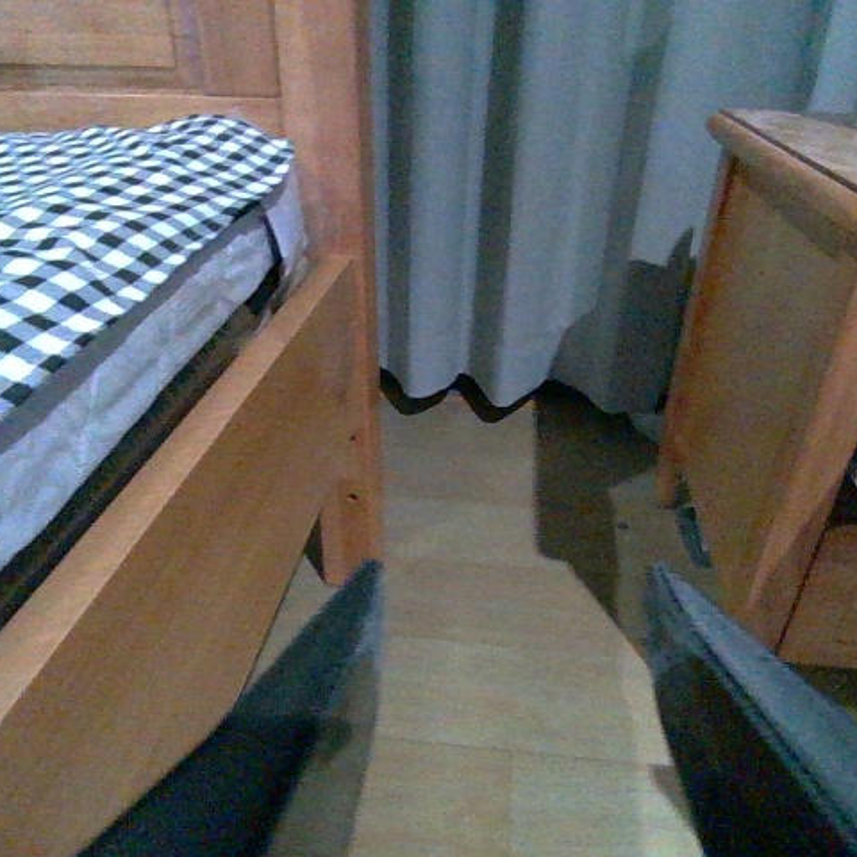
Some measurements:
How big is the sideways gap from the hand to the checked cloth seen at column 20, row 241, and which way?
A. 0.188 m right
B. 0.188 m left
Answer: B.
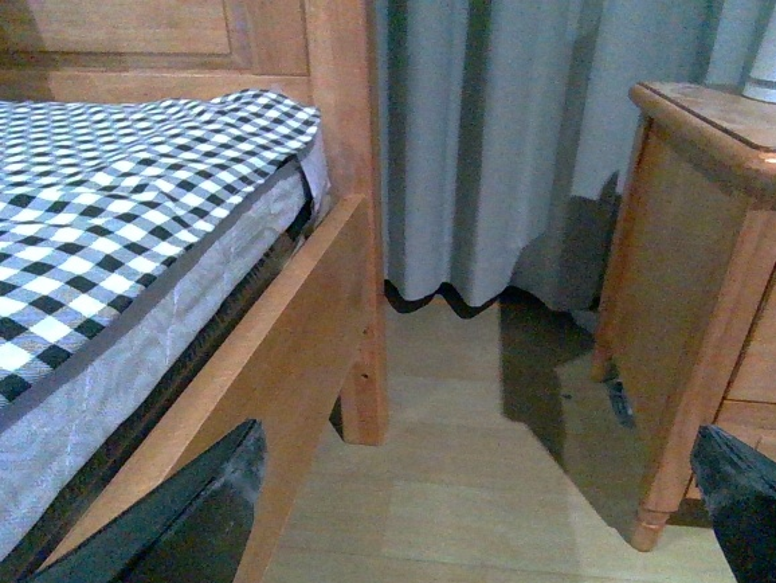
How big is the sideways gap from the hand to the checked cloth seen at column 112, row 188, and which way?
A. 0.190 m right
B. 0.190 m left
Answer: B.
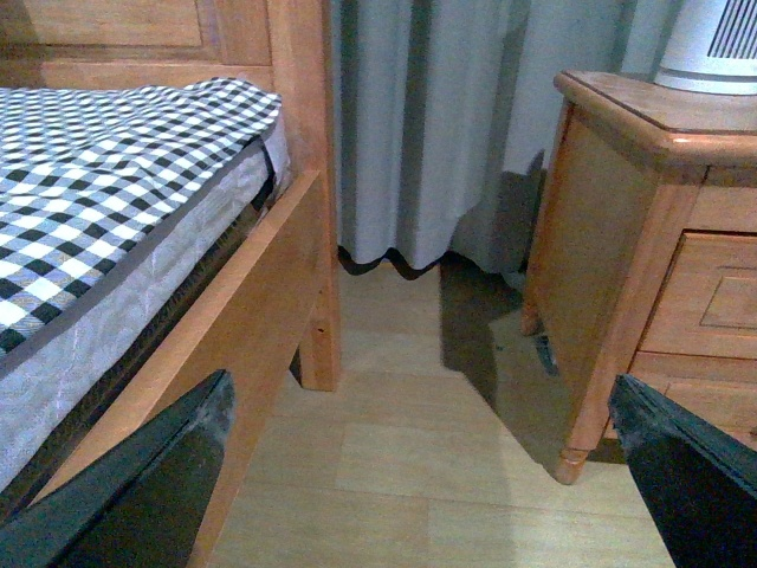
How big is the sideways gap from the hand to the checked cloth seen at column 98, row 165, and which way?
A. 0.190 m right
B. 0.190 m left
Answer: B.
